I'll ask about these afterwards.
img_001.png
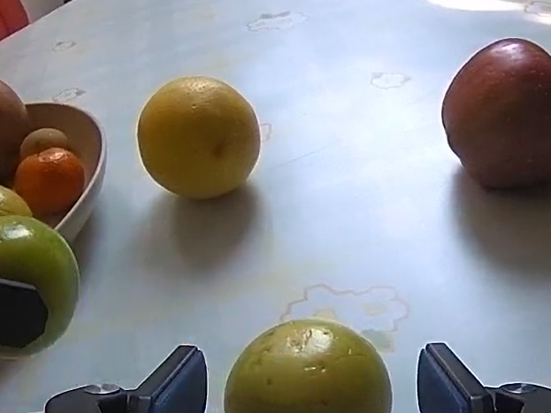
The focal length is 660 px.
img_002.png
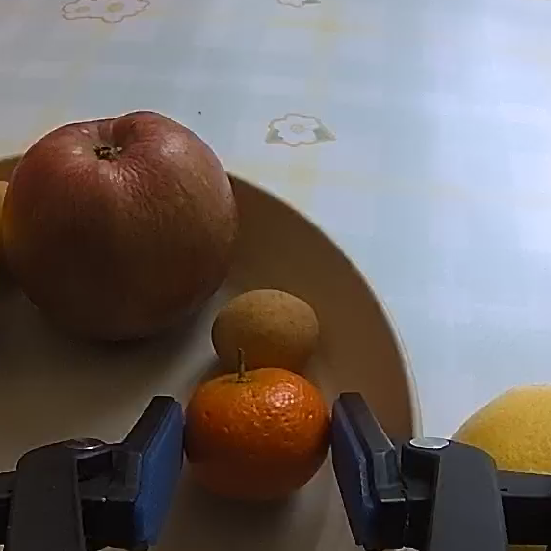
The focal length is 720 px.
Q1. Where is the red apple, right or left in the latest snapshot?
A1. Left

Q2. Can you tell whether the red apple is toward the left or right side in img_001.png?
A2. Right

